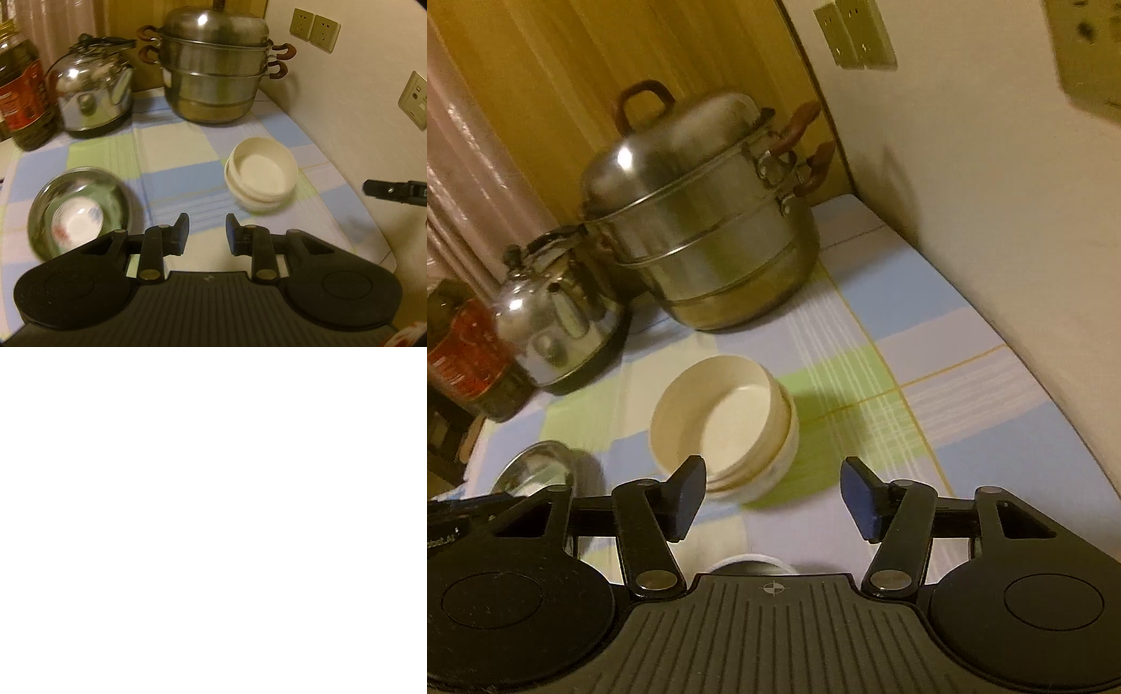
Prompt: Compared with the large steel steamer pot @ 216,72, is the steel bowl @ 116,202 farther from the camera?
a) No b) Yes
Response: a) No

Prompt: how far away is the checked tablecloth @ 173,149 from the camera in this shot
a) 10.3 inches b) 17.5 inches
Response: b) 17.5 inches

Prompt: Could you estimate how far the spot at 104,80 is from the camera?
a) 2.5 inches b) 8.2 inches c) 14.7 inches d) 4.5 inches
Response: c) 14.7 inches

